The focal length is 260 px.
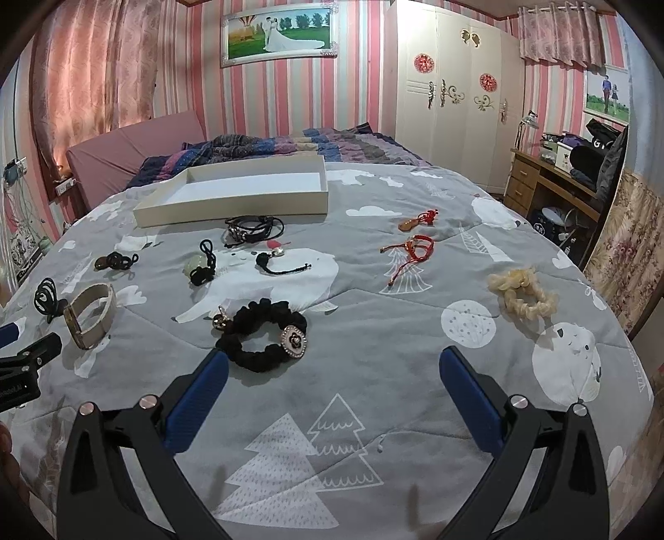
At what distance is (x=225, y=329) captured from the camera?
7.32 inches

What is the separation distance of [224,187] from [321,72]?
2.737 metres

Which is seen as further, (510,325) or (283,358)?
(510,325)

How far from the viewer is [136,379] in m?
0.144

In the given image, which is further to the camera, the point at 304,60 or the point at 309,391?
the point at 304,60

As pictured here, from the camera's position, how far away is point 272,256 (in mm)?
274

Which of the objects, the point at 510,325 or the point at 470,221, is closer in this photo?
the point at 510,325

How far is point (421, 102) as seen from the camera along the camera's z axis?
1.977m

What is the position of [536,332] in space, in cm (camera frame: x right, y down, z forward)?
(19.5, 5.7, 18.3)

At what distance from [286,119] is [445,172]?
265.2 cm

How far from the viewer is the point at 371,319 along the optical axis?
20.6cm

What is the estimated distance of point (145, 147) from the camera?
60.26 inches

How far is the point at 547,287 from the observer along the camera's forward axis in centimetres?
23.4

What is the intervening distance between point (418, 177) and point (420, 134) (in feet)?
7.071

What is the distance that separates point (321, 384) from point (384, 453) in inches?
2.47

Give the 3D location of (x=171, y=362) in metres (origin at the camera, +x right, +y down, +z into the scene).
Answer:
(-0.126, 0.070, 0.162)

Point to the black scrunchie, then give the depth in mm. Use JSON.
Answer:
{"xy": [262, 337], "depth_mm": 188}

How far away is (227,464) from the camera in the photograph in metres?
0.108
